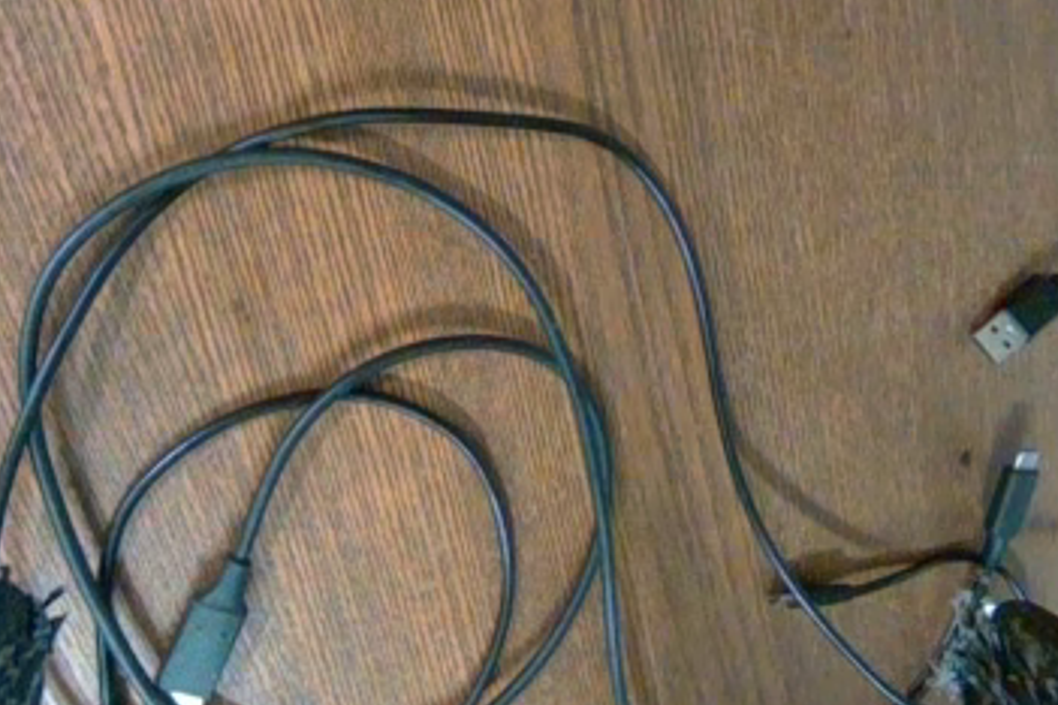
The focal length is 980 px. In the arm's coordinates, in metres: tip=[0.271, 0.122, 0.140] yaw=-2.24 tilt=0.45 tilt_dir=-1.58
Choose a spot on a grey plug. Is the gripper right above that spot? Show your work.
Grey plug: pixel (212, 631)
Going straight down, the gripper lands at: (297, 327)
Error right in the image ≈ -0.022 m
Error up in the image ≈ -0.075 m
Image right, in the arm's axes = (cos(yaw), sin(yaw)) = (cos(-2.24), sin(-2.24)) = (-0.620, -0.784)
Image up, in the arm's axes = (-sin(yaw), cos(yaw)) = (0.784, -0.620)
Move = error right * image right + error up * image up = -0.022 * (-0.620, -0.784) + (-0.075) * (0.784, -0.620) = (-0.045, 0.064) m
Target = tip + move = (0.271, 0.122) + (-0.045, 0.064) = (0.226, 0.186) m
Distance to move = sqrt((-0.045)^2 + 0.064^2) = 0.078 m
Lined up (within 0.02 m)? 0.078 >= 0.02, so no
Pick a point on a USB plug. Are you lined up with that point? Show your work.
USB plug: pixel (1020, 320)
Going straight down, the gripper lands at: (297, 327)
Error right in the image ≈ 0.227 m
Error up in the image ≈ -0.012 m
Image right, in the arm's axes = (cos(yaw), sin(yaw)) = (cos(-2.24), sin(-2.24)) = (-0.620, -0.784)
Image up, in the arm's axes = (-sin(yaw), cos(yaw)) = (0.784, -0.620)
Move = error right * image right + error up * image up = 0.227 * (-0.620, -0.784) + (-0.012) * (0.784, -0.620) = (-0.150, -0.171) m
Target = tip + move = (0.271, 0.122) + (-0.150, -0.171) = (0.121, -0.049) m
Distance to move = sqrt((-0.150)^2 + (-0.171)^2) = 0.227 m
Lined up (within 0.02 m)? 0.227 >= 0.02, so no
